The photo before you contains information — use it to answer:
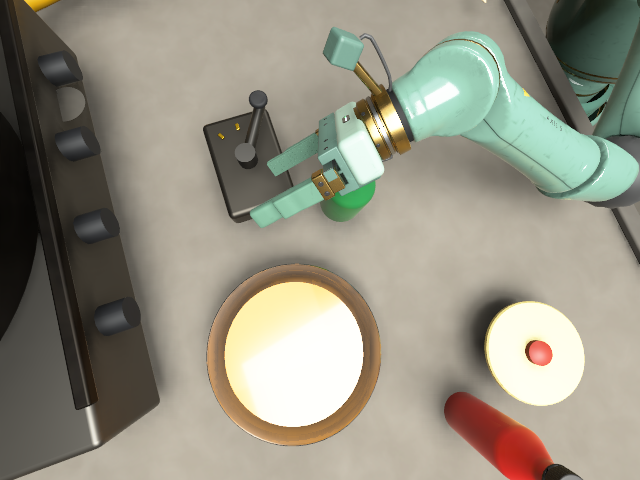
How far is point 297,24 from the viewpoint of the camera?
0.575 metres

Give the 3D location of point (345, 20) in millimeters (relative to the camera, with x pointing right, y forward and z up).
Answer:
(47, 580, 402)

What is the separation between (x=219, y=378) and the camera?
423mm

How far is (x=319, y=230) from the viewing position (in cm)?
50.8

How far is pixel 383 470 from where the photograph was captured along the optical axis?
0.448 metres

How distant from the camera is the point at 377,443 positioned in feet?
1.491

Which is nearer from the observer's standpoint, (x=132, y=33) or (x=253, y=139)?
(x=253, y=139)

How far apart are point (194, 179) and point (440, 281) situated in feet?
1.404

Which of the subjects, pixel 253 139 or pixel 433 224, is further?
pixel 433 224

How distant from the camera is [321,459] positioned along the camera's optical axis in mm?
448

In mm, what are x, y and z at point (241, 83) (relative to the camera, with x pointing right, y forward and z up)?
(-136, 549, 272)

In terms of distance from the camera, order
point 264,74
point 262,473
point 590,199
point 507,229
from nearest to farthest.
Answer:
point 590,199, point 262,473, point 507,229, point 264,74

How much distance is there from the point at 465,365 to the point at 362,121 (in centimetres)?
39.5

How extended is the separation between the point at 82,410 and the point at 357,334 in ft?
0.994

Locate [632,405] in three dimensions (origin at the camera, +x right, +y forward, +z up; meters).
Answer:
(0.471, 0.477, -0.249)

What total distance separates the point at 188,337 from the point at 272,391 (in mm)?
159

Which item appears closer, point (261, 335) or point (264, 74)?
point (261, 335)

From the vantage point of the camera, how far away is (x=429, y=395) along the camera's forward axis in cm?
46.9

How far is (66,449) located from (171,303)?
208 millimetres

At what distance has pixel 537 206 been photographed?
52.9 centimetres

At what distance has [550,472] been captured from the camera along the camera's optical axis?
0.283 m

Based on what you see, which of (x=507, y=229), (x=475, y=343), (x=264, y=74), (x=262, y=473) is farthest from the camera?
(x=264, y=74)

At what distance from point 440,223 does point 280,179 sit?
0.882ft
